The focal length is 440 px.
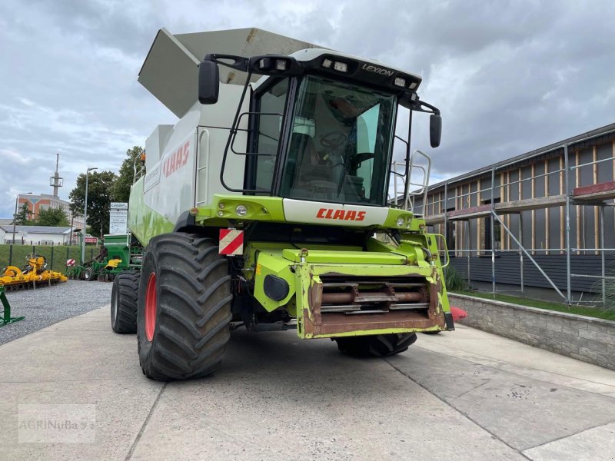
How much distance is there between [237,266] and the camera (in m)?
4.32

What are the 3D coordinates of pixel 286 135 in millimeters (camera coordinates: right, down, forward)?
(-198, -889, 4145)

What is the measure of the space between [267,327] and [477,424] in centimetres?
191

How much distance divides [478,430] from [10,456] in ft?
10.3

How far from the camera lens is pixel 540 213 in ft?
38.4

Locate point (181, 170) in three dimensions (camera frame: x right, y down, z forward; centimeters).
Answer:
(-148, -70, 519)

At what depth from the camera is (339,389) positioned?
13.5 ft

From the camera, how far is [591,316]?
253 inches

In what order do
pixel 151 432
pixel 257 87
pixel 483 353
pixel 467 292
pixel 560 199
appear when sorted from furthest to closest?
pixel 467 292 → pixel 560 199 → pixel 483 353 → pixel 257 87 → pixel 151 432

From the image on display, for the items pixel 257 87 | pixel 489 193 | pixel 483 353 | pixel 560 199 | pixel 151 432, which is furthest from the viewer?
pixel 489 193

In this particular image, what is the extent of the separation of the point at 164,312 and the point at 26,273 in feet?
47.6

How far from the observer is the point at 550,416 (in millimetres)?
3646

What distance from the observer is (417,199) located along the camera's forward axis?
61.7ft

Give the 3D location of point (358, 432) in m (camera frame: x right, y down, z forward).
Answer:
(0.36, 1.44, 3.15)

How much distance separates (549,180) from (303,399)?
1031 centimetres

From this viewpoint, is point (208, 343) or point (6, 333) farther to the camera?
point (6, 333)

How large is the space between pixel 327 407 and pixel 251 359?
1829mm

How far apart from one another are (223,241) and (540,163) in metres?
10.6

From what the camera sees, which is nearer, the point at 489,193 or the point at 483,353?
the point at 483,353

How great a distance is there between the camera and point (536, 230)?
38.8 ft

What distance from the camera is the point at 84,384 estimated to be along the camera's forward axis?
414 centimetres

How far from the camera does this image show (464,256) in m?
15.0

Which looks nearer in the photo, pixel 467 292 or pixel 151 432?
pixel 151 432
